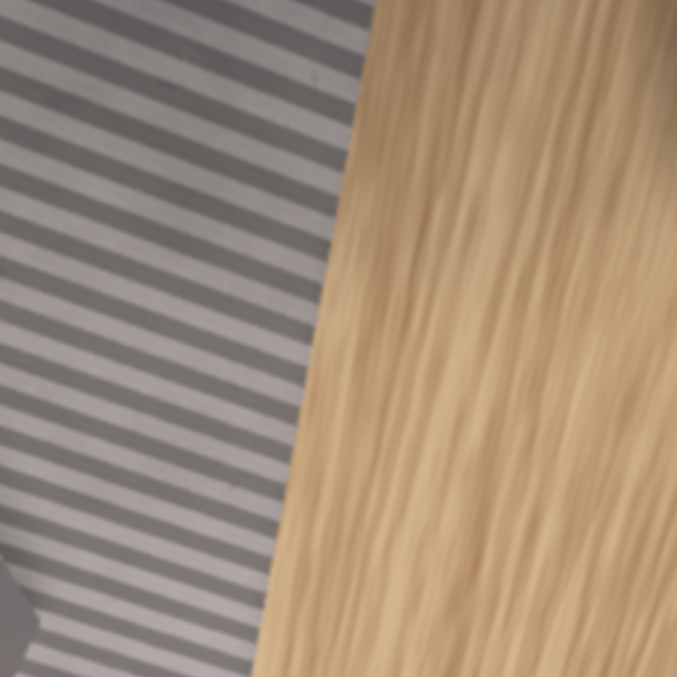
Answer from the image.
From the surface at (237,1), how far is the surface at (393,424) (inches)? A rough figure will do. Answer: 4 inches
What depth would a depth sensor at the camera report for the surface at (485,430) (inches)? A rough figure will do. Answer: 11 inches
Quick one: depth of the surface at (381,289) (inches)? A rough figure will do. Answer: 11 inches
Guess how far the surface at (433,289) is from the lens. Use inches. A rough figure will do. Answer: 11 inches
